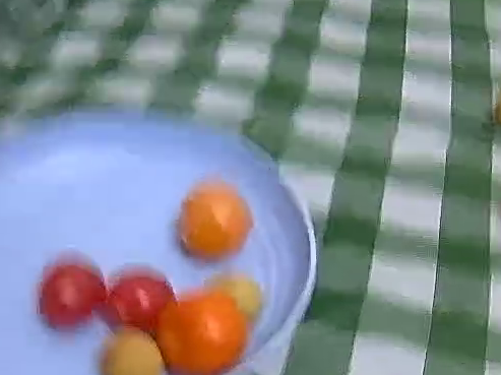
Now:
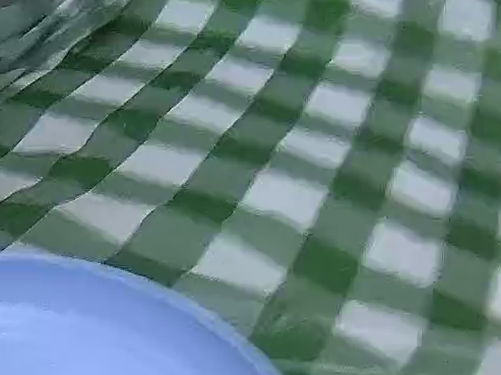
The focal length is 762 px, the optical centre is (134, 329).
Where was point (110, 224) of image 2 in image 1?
[130, 92]
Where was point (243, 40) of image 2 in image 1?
out of view
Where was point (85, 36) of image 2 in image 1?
out of view
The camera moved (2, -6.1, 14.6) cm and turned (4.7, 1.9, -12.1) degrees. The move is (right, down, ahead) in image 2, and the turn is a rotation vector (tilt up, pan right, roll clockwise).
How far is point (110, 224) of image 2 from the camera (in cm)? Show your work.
In image 1: (130, 92)
Lens distortion: too large to triangulate
Depth ≈ 30.9 cm
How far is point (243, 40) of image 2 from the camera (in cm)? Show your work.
In image 1: out of view, so can't triangulate
Depth ≈ 46.1 cm
